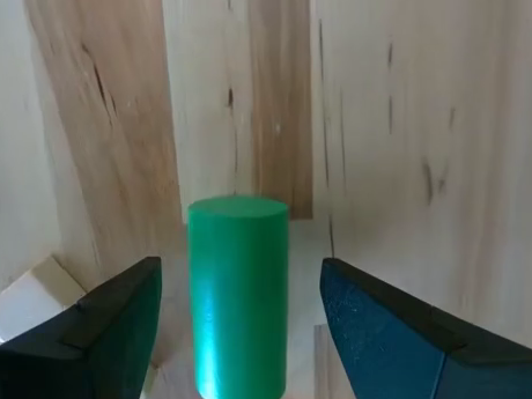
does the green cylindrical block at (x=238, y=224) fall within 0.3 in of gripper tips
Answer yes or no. No
